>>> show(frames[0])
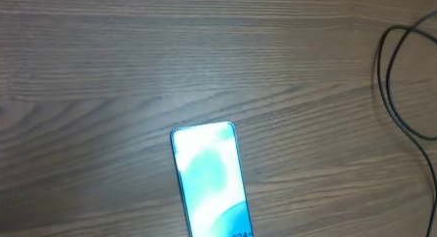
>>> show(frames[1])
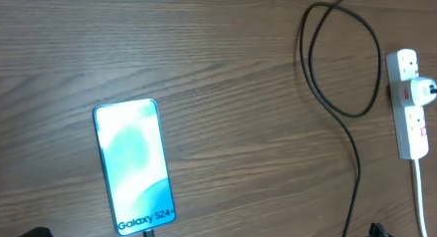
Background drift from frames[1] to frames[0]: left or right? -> right
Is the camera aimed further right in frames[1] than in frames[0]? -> yes
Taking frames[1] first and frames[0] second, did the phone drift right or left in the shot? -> right
